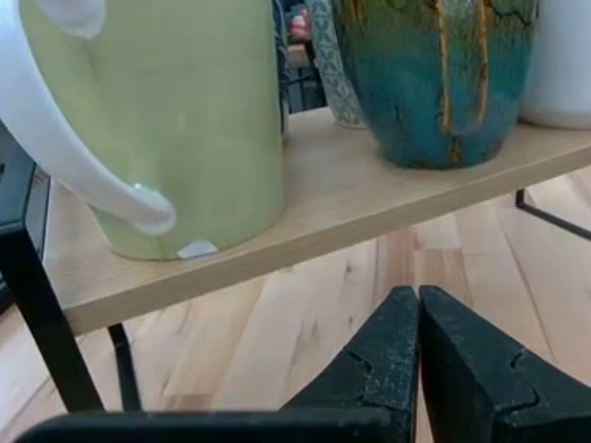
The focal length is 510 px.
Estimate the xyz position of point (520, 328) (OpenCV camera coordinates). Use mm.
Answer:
(163, 78, 352)

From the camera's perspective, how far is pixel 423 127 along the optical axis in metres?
0.228

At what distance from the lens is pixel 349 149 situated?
0.296 meters

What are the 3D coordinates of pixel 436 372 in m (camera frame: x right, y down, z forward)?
(0.023, 0.025, 0.083)

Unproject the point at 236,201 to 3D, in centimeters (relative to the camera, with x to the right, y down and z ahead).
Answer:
(-2.1, -0.8, 20.1)

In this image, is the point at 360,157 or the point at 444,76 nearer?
the point at 444,76

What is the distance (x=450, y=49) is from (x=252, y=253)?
0.374 feet

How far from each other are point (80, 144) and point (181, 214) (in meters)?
0.050

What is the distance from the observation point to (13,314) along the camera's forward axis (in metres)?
0.490

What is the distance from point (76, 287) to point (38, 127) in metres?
0.075

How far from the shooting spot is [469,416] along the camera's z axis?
67 millimetres

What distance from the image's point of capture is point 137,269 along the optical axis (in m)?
0.205

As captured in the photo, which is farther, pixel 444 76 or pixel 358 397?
pixel 444 76

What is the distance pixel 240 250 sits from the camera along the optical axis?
206 mm

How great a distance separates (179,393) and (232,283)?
0.601 feet

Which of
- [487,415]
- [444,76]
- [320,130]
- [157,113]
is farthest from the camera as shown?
[320,130]

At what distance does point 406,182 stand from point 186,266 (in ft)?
0.349

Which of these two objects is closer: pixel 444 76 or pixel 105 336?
pixel 444 76

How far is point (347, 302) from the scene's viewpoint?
422 mm

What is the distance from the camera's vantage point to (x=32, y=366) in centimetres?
41.2

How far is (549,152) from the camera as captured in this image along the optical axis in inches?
9.75

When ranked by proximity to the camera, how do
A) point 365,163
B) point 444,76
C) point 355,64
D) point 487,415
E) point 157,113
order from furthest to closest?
point 365,163, point 355,64, point 444,76, point 157,113, point 487,415
